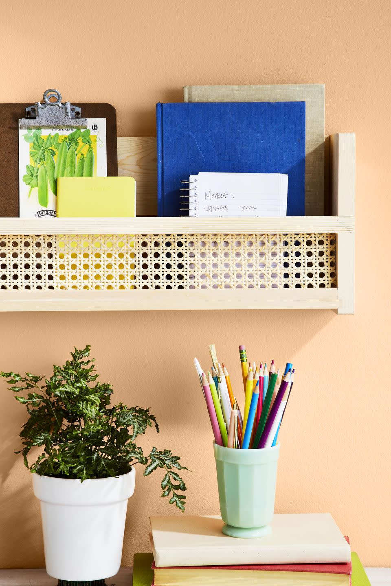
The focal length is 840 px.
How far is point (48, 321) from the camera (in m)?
0.942
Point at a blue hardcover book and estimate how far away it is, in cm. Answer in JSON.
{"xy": [229, 145], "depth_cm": 88.9}
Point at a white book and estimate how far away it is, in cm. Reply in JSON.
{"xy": [245, 551], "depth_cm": 82.0}
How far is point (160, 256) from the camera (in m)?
0.865
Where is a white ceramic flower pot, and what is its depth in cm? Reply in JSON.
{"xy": [84, 524], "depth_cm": 83.7}
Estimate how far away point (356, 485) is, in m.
0.949
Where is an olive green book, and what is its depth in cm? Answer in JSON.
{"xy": [311, 124], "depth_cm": 90.8}
